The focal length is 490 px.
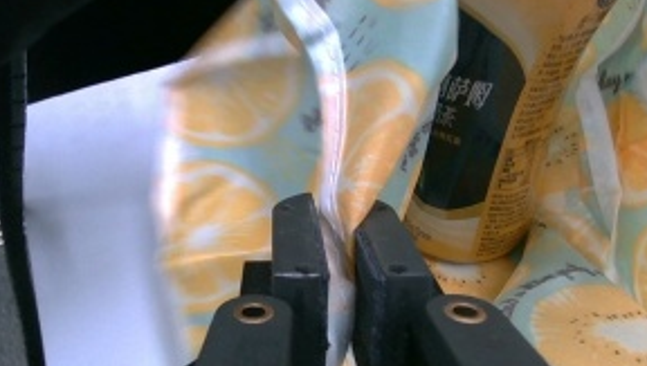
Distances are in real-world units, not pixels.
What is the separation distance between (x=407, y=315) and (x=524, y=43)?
0.324 ft

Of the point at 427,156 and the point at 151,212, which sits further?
the point at 151,212

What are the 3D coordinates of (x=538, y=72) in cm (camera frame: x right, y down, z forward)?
(6.2, -3.2, 14.9)

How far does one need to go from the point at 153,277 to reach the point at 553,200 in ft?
0.535

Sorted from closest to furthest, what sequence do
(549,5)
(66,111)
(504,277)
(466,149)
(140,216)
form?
(549,5), (466,149), (504,277), (140,216), (66,111)

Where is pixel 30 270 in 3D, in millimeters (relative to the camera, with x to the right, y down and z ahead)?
(-131, 39, 207)

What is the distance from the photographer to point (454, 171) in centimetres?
17.8

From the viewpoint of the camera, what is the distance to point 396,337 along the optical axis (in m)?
0.075

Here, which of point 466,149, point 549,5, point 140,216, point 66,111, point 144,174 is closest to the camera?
point 549,5

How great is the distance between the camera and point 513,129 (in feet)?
0.538

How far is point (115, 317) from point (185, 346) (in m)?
0.033

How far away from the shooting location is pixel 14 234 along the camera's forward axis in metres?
0.225

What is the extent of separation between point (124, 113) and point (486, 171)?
215 mm

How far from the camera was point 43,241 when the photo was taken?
0.217 metres

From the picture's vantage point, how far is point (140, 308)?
190 mm

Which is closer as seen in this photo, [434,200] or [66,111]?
[434,200]

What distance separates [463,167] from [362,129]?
0.089 metres

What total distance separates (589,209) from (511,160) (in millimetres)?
38

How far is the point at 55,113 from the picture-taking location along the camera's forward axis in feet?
0.962

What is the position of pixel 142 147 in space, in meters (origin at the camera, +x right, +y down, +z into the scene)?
(-0.101, -0.020, 0.266)

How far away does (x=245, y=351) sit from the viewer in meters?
0.057

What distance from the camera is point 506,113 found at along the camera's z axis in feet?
0.522

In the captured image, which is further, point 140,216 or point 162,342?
point 140,216
